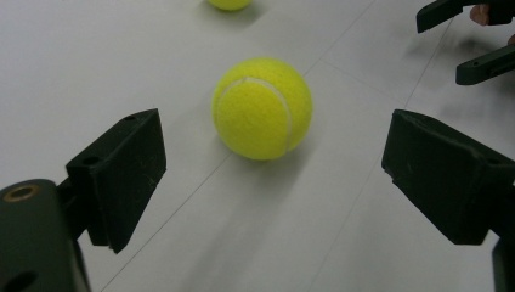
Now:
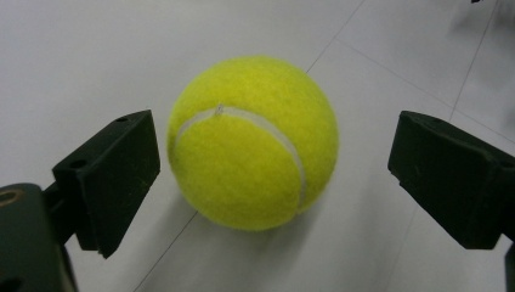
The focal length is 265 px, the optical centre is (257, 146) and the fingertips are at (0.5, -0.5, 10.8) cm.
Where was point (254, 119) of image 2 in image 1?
[263, 83]
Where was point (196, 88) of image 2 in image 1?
[230, 72]
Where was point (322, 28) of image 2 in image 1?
[311, 52]
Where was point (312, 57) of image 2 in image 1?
[303, 71]
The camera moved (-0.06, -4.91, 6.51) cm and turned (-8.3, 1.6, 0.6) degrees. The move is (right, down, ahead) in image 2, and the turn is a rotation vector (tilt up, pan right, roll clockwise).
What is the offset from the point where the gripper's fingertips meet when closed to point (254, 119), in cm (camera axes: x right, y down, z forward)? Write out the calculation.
Same point in image 1: (263, 83)
Lens distortion: small
Without the rotation = (263, 83) rotated by (8.3, -1.6, -0.6) degrees = (255, 41)
Shift in y = 41 − 119 = -78 px
Pixels from centre = 41 − 146 = -105 px
Depth = (focal length × move down − pixels from centre × move ahead) ÷ shift = (265 × (-4.91) − (-105) × 6.51) ÷ (-78) = (-1301.15 − (-683.55)) ÷ (-78) = -617.6 ÷ (-78) = 7.9 cm
Right of the camera = (x − centre x) × depth ÷ focal length = (254 − 257) × 7.9 ÷ 265 = -0.1 cm
Down from the camera = (y − centre y) × depth ÷ focal length = (119 − 146) × 7.9 ÷ 265 = -0.8 cm
From the fingertips = (right, down, depth) − fingertips = (-0.1, -0.8, 7.9) − (0.5, -0.5, 10.8) = (-0.6, -0.3, -2.9) cm
Between the fingers? maybe
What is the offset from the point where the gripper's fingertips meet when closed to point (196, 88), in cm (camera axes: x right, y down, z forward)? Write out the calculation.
Same point in image 1: (230, 72)
Lens distortion: small
Without the rotation = (230, 72) rotated by (8.3, -1.6, -0.6) degrees = (220, 29)
Shift in y = 29 − 88 = -59 px
Pixels from centre = 29 − 146 = -117 px
Depth = (focal length × move down − pixels from centre × move ahead) ÷ shift = (265 × (-4.91) − (-117) × 6.51) ÷ (-59) = (-1301.15 − (-761.67)) ÷ (-59) = -539.48 ÷ (-59) = 9.1 cm
Right of the camera = (x − centre x) × depth ÷ focal length = (196 − 257) × 9.1 ÷ 265 = -2.1 cm
Down from the camera = (y − centre y) × depth ÷ focal length = (88 − 146) × 9.1 ÷ 265 = -2.0 cm
From the fingertips = (right, down, depth) − fingertips = (-2.1, -2.0, 9.1) − (0.5, -0.5, 10.8) = (-2.6, -1.5, -1.7) cm
Between the fingers? no
